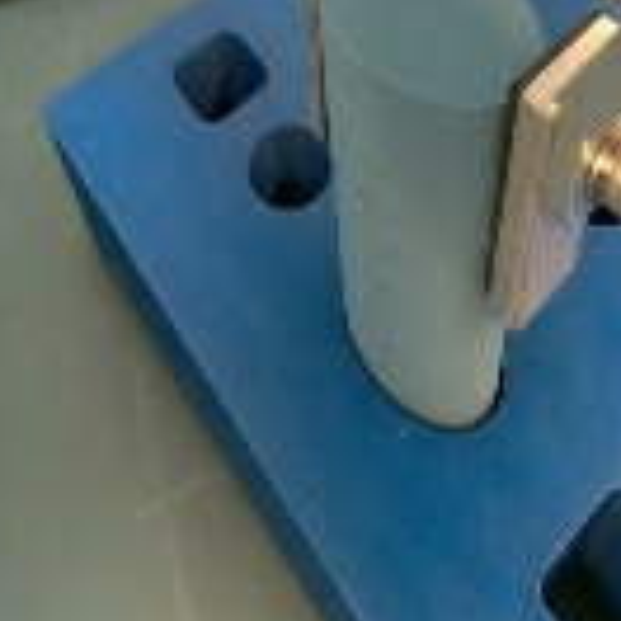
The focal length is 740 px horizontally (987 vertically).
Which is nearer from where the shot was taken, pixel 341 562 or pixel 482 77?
pixel 482 77

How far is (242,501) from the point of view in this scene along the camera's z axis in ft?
0.69

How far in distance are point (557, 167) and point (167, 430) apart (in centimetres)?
14.9

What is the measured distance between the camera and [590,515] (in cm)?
15.3

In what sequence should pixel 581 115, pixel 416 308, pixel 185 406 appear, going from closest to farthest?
pixel 581 115, pixel 416 308, pixel 185 406

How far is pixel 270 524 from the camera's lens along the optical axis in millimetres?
196

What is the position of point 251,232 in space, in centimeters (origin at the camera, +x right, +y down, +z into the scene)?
(-1.4, -1.4, 18.6)

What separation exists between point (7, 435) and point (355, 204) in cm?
14.1

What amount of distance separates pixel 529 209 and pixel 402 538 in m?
0.07

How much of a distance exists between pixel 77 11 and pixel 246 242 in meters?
0.16

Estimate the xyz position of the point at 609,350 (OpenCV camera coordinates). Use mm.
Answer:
(70, 7, 167)

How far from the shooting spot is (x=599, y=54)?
100 mm

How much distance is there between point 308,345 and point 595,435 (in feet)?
0.22

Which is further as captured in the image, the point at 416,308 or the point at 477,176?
the point at 416,308

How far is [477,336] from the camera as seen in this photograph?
146 millimetres

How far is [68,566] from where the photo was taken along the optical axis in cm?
20.8

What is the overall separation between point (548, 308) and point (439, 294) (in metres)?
0.05

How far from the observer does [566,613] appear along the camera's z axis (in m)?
0.19

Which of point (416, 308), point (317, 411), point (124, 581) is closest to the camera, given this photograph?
point (416, 308)

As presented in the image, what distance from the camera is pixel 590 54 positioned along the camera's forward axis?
10.1 cm

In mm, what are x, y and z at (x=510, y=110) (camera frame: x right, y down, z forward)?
(30, -22, 107)

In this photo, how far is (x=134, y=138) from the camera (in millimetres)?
201

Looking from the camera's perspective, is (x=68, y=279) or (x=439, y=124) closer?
(x=439, y=124)
